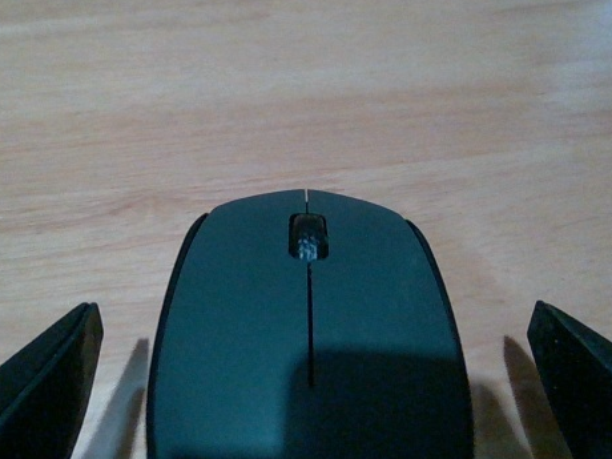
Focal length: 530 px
Guess how far the mouse at (x=307, y=362) is from the lens. Measure in mm. Leave out the unit.
89
How far from the camera would you say pixel (x=443, y=129) is (mm)? Leave out the unit.
164
Is pixel (x=516, y=300) less than 70 millimeters out from the lens? Return a boolean.
False
In terms of distance from the camera, does pixel (x=282, y=44) exceed pixel (x=588, y=311)? Return a boolean.
True
Between pixel (x=252, y=71) and pixel (x=190, y=180), which is nearer the lens?
pixel (x=190, y=180)
From the camera, how far is pixel (x=216, y=153) (mm)? Leave out the unit.
155
